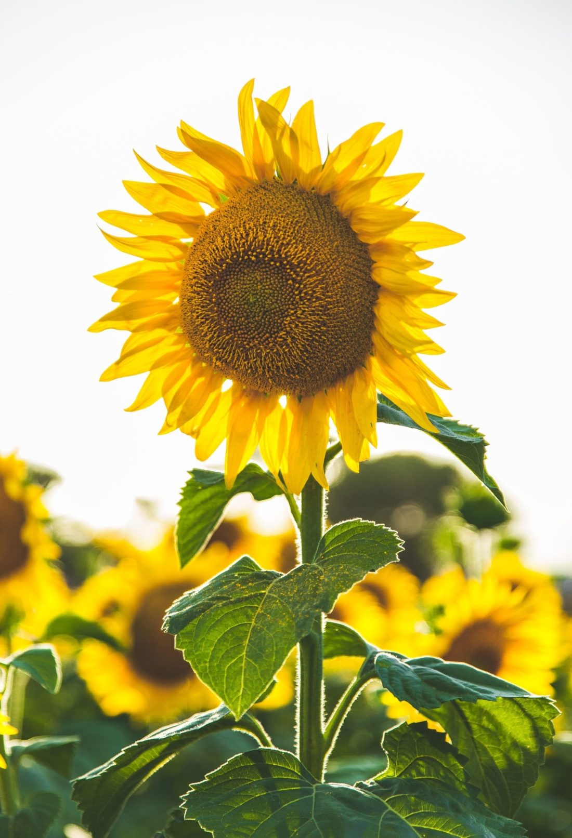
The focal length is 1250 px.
pixel column 296, row 185 depth	750 mm
depth to the brown seed disc at pixel column 279, row 291	760 mm
pixel column 264, row 636 depth value	655 mm
